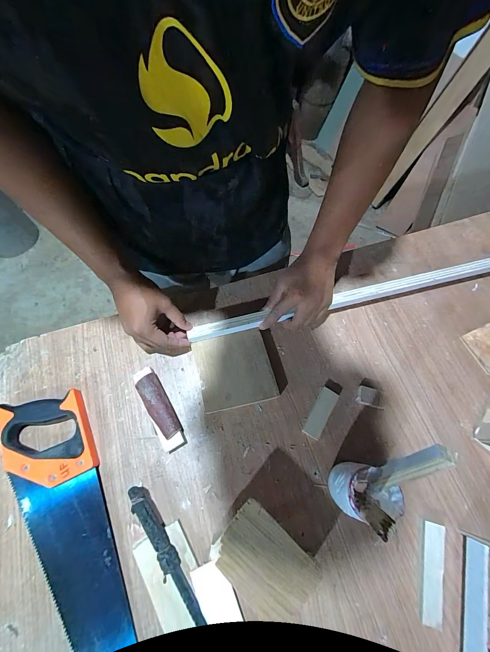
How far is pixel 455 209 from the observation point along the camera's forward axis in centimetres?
132.9

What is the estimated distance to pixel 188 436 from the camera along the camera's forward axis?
0.42 m

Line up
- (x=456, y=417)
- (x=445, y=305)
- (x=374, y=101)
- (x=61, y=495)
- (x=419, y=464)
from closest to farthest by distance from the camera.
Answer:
(x=419, y=464), (x=374, y=101), (x=61, y=495), (x=456, y=417), (x=445, y=305)

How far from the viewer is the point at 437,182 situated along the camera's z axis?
1310 mm

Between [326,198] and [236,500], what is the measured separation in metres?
0.46

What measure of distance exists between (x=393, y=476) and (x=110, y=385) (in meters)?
0.41

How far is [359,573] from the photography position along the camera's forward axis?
0.36 meters

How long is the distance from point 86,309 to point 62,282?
218mm

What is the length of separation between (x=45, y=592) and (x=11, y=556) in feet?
0.21

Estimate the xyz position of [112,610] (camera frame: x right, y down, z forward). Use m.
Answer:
(-0.162, 0.349, 0.335)

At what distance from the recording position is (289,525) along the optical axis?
14.88 inches

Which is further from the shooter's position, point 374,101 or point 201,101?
point 374,101

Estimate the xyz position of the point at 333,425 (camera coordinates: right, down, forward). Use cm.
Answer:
(13.8, 15.5, 42.8)

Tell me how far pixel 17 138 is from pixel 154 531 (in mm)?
491

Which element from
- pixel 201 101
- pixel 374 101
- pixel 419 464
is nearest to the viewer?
pixel 201 101

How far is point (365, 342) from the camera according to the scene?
1.583 ft

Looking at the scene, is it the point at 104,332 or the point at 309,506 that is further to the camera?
the point at 104,332

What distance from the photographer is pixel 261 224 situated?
45.3cm

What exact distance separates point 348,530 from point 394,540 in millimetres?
64

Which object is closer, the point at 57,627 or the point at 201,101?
the point at 201,101

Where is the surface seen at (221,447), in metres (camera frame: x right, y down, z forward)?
(-0.035, 0.185, 0.417)

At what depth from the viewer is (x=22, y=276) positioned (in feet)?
4.54

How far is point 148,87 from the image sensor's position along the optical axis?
0.20 meters
